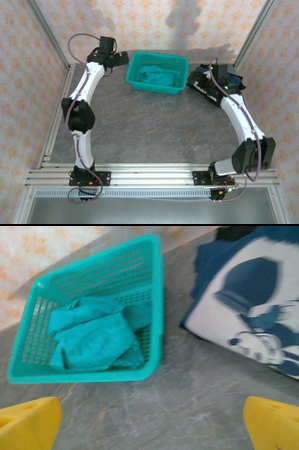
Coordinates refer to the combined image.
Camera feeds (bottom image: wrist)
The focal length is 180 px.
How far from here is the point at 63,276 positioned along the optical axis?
435mm

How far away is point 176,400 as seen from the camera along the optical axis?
32.0cm

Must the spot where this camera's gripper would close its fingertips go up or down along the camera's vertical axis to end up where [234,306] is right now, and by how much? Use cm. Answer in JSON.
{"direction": "up", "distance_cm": 7.0}

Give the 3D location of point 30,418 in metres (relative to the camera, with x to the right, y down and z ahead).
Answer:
(-0.048, 0.032, 0.072)

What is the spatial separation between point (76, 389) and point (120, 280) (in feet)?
0.91

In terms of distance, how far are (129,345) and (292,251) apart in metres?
0.26

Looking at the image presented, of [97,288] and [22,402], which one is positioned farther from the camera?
[22,402]

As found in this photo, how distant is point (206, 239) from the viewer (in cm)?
40.1

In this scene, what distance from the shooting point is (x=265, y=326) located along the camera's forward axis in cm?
20.0

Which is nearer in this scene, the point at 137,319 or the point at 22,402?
the point at 137,319

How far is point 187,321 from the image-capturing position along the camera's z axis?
259 millimetres

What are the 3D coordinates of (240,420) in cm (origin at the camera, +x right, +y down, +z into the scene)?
(13.3, 12.6, 27.2)

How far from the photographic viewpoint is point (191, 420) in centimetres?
29.9

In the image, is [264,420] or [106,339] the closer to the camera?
[264,420]

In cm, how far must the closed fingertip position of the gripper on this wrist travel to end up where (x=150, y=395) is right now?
26.0

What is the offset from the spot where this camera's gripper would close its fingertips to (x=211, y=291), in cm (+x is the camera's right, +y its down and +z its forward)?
(7.5, -9.2, 13.6)

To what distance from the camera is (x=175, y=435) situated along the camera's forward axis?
0.991 feet

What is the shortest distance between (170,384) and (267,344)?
0.18m

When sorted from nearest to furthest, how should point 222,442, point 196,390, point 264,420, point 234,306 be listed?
1. point 264,420
2. point 234,306
3. point 222,442
4. point 196,390

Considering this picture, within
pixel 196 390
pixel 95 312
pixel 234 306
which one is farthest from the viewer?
pixel 95 312

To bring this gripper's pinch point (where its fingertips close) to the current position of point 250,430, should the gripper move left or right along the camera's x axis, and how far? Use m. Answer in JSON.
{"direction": "right", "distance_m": 0.048}

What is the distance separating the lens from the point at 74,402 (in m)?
0.41

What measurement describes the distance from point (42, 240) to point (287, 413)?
488 mm

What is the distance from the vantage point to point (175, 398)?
0.32m

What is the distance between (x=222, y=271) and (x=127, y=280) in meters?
0.25

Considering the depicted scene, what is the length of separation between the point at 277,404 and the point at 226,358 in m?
0.24

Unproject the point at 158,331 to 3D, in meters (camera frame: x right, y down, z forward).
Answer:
(0.010, -0.007, 0.256)
